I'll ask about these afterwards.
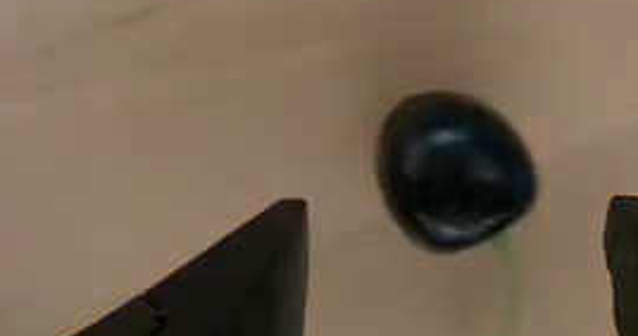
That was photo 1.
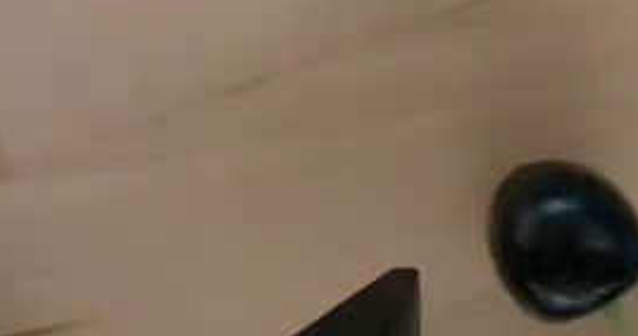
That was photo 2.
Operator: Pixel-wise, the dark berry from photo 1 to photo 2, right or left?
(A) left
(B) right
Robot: (B)
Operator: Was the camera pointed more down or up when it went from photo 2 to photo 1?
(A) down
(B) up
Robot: (A)
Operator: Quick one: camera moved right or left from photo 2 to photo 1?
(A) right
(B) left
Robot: (A)
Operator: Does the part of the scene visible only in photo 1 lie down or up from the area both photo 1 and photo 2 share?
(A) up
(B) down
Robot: (B)
